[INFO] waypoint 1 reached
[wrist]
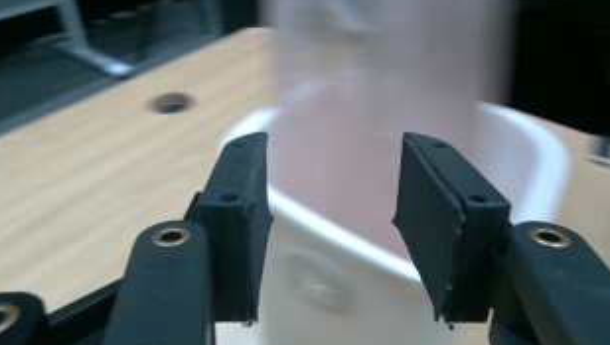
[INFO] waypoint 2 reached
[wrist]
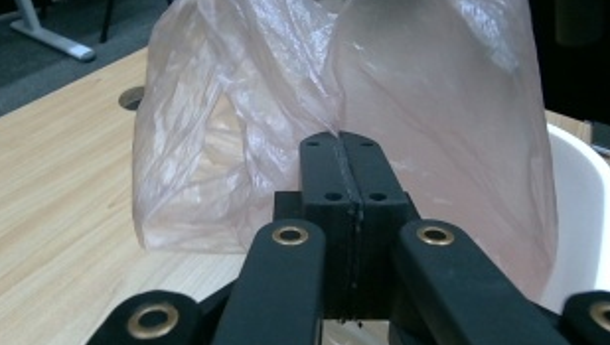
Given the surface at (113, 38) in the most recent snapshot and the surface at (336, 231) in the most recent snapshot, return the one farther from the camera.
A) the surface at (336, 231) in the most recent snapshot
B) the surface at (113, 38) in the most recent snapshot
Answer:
B)
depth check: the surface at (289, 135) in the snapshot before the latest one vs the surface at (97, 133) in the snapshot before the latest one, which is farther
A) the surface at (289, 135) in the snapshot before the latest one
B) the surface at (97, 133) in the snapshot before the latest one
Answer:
B)
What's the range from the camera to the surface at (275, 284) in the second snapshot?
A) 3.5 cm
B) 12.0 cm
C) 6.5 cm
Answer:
C)
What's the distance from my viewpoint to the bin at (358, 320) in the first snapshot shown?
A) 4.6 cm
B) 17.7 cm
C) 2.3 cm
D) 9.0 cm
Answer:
B)
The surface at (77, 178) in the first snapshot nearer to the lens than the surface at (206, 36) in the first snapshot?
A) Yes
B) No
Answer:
A)
